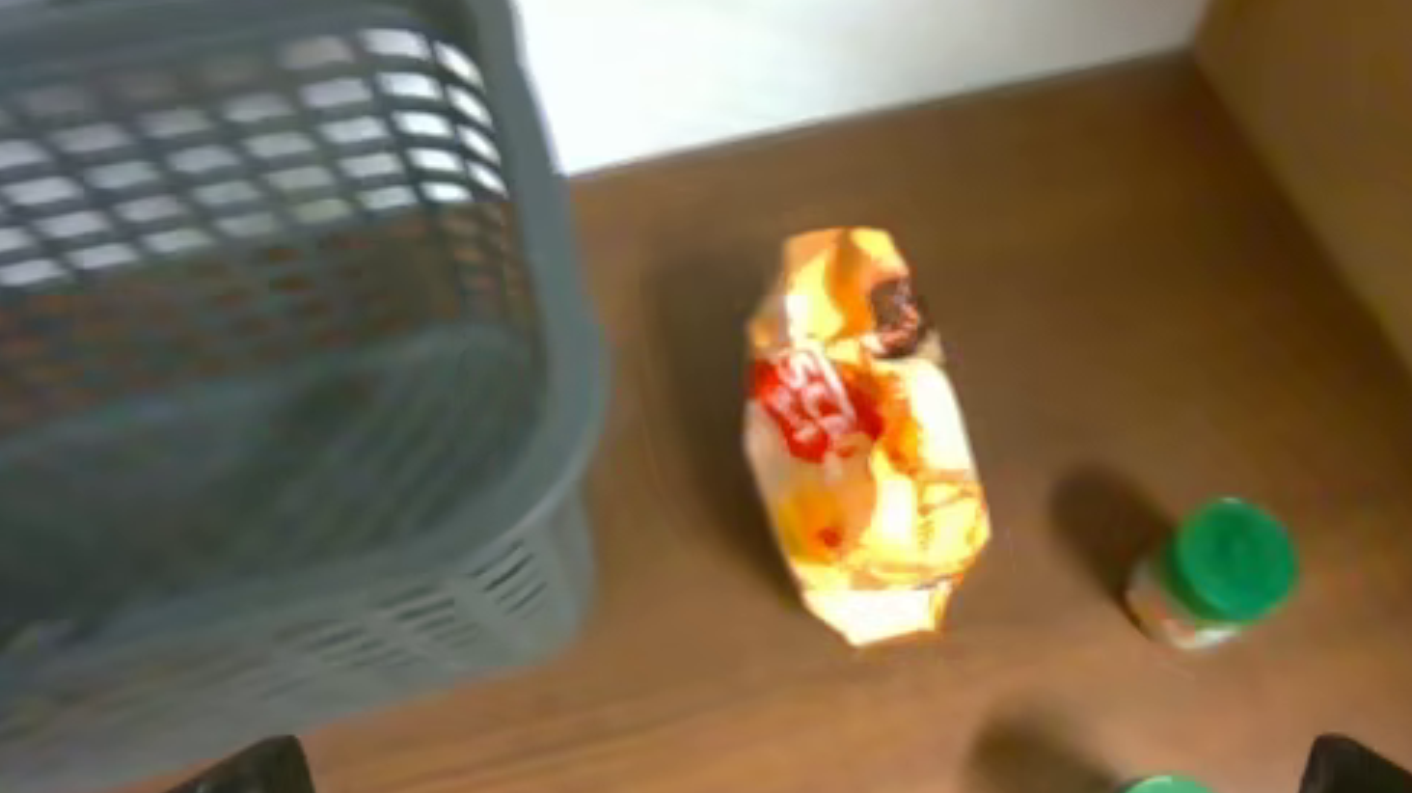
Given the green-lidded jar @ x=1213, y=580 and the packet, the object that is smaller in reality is the green-lidded jar.
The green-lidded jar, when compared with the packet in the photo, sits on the right.
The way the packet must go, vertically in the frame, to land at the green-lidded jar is down.
